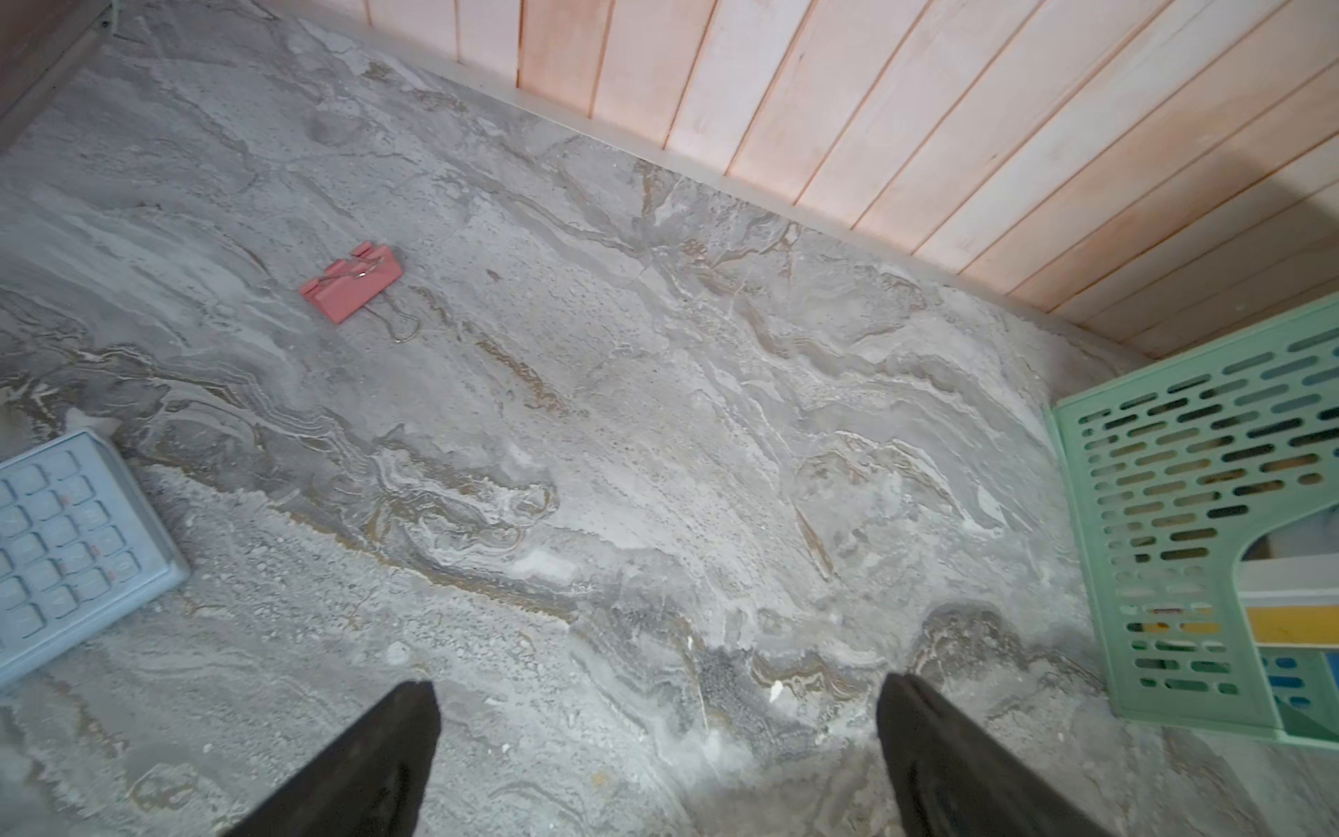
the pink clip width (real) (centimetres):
3
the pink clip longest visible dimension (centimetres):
5
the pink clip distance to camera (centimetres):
26
